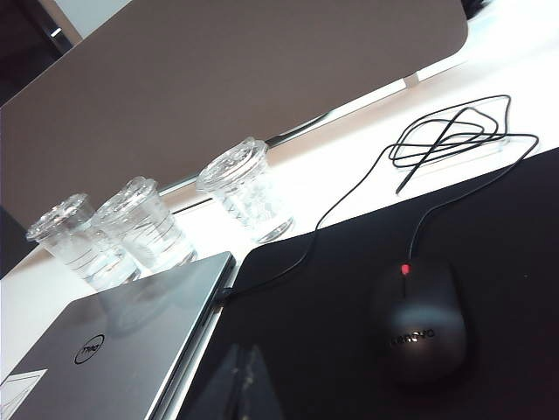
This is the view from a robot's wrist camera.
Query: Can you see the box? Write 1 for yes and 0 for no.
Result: 0
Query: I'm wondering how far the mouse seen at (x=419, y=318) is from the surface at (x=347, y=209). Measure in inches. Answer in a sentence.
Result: From the surface at (x=347, y=209) to the mouse seen at (x=419, y=318) it is 9.1 inches.
